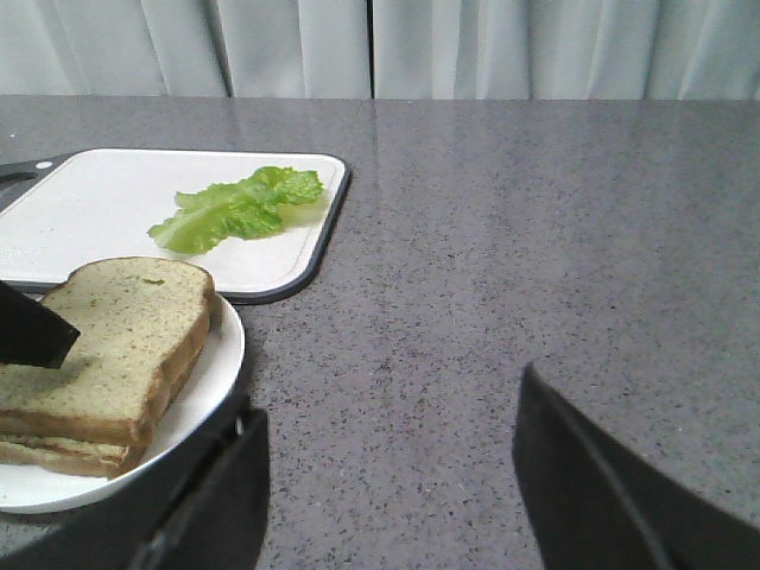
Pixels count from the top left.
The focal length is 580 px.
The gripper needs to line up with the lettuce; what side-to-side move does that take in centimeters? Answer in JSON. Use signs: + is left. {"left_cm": 12.2}
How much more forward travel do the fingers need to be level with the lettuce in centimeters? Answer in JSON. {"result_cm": 39.1}
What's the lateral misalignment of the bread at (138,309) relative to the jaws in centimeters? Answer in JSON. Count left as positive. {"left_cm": 15.3}
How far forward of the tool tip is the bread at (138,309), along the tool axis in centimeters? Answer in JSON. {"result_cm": 23.7}
